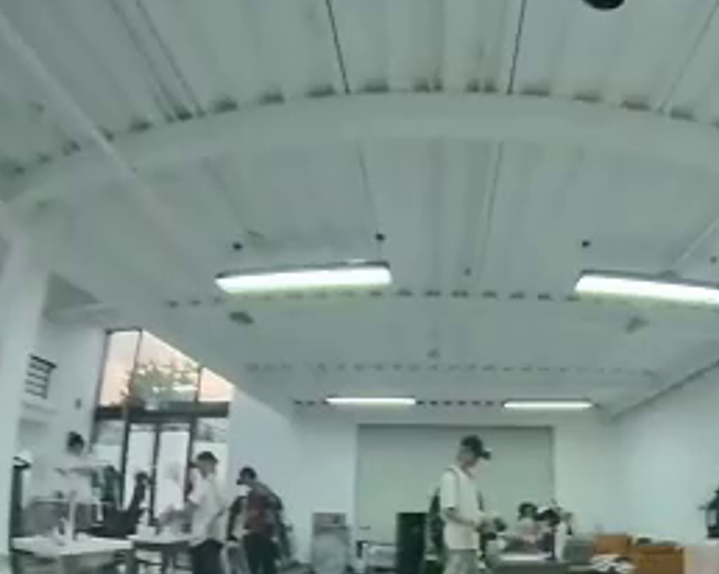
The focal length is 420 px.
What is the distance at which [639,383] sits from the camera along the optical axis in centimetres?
442.5

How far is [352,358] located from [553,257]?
9.369ft

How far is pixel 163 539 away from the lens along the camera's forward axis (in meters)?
3.254

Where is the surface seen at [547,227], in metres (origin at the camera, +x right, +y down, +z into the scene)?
(1.251, -0.469, 2.833)

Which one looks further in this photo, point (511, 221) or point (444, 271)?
point (444, 271)

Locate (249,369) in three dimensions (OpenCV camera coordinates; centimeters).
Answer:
(-140.1, 97.5, 534.0)

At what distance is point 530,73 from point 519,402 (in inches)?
156.18

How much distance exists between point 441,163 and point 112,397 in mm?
5310

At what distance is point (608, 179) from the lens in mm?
2361

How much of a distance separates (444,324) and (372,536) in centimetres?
302.8

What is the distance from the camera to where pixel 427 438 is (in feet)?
17.313

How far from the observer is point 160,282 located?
150.59 inches

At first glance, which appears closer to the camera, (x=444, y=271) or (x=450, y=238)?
(x=450, y=238)

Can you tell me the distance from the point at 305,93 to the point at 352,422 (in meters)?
4.277

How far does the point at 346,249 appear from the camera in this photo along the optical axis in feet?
10.938

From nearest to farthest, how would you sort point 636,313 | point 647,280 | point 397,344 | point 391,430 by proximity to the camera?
point 647,280
point 636,313
point 397,344
point 391,430

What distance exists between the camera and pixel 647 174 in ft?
7.364

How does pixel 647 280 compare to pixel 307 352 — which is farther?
pixel 307 352

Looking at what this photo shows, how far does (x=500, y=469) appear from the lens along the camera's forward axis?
489.5 centimetres

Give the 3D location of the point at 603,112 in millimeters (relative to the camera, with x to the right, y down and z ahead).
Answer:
(1112, -927, 1934)

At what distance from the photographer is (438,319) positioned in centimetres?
407.1

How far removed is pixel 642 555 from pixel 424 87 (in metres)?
5.159

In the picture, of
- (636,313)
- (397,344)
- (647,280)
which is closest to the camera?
(647,280)
